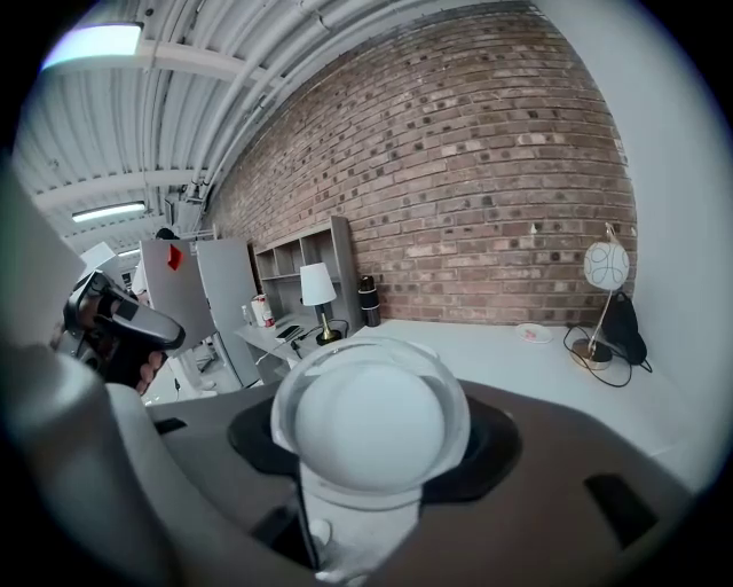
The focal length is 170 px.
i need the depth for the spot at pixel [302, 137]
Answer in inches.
about 35.6 in

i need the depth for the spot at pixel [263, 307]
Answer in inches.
about 40.6 in

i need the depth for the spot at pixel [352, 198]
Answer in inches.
about 33.4 in

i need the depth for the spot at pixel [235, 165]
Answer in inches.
about 59.6 in

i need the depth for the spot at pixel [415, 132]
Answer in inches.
about 23.2 in

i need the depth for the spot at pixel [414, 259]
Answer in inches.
about 30.2 in

